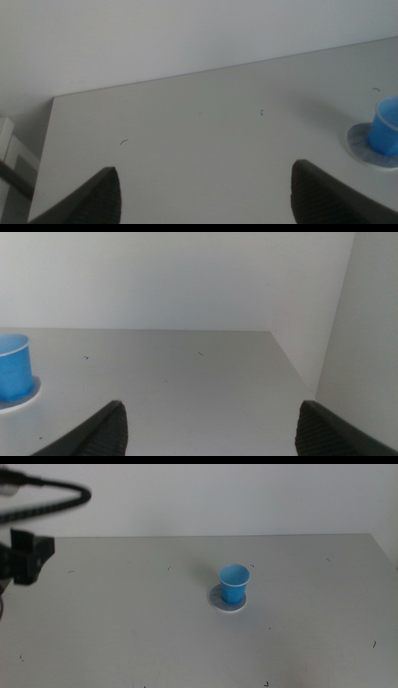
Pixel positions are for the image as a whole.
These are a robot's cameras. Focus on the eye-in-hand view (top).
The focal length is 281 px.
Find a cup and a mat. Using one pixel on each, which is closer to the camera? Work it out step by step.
Cup: at (387, 131), depth ≈ 40.6 cm
Mat: at (359, 141), depth ≈ 46.5 cm
Depths: 40.6 < 46.5
Answer: cup
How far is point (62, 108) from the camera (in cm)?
57.5
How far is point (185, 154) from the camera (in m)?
0.480
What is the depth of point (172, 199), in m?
0.428
